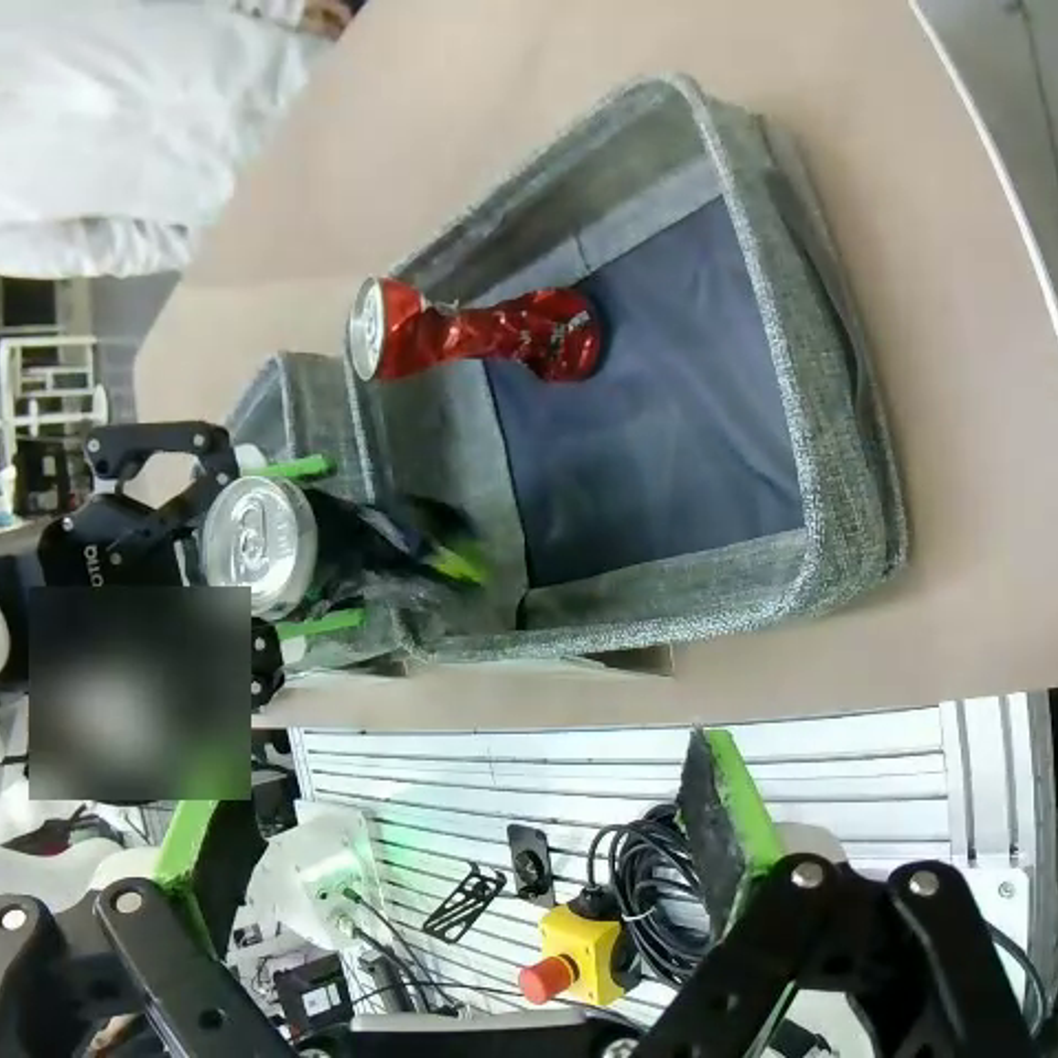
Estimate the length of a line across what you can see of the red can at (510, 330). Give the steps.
Real size ≈ 13.4 cm
Endpoints: (349, 329), (602, 332)
Size in the image = √((602 − 349)² + (332 − 329)²) = 253 px
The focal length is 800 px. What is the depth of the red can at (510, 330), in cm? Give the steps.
Distance from the camera = focal length × real size ÷ size in the image = 800 × 13.4 ÷ 253 = 42.4 cm
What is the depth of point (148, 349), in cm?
116.0
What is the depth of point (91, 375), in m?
5.237
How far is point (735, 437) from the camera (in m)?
0.362
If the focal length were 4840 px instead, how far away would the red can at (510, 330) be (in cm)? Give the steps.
Distance from the camera = focal length × real size ÷ size in the image = 4840 × 13.4 ÷ 253 = 256.3 cm
